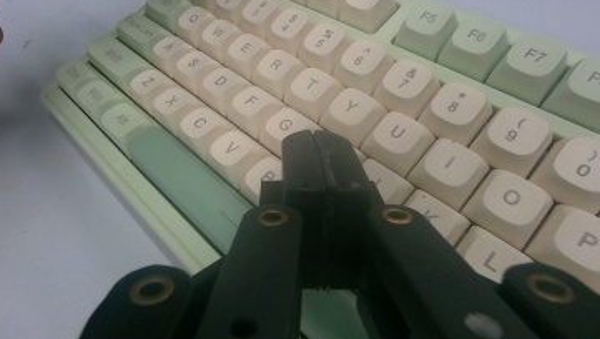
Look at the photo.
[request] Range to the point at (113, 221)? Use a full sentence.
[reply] The camera sees the point at (113, 221) at a depth of 0.152 m.
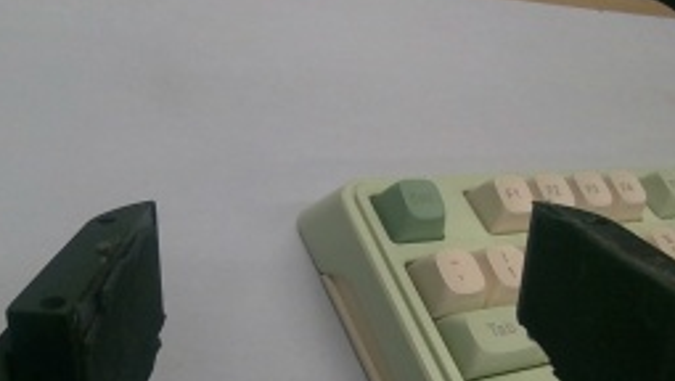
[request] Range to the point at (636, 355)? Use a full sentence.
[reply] The camera sees the point at (636, 355) at a depth of 0.076 m.
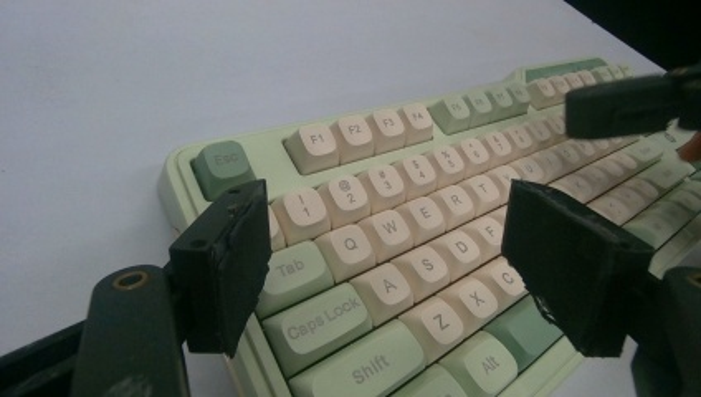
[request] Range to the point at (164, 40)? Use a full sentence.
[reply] The camera sees the point at (164, 40) at a depth of 0.219 m.
